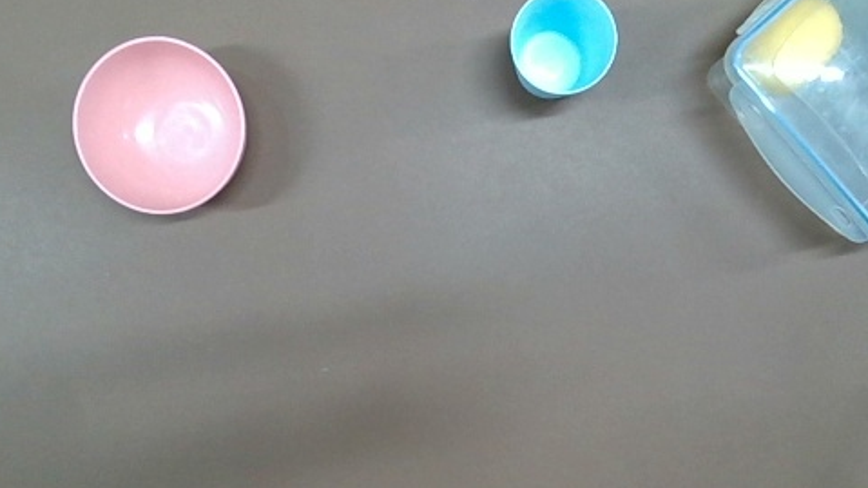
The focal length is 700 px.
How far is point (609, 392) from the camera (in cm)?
60.3
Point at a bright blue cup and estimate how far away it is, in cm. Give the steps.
Location: (562, 40)
Edges: (513, 57), (613, 24)
Size in the image = √((613 - 513)² + (57 - 24)²) = 105 px
True size ≈ 8.1 cm
Distance = focal length × true size / size in the image = 700 × 8.1 / 105 = 54.0 cm
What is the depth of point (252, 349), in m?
0.60
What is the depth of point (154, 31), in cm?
57.8
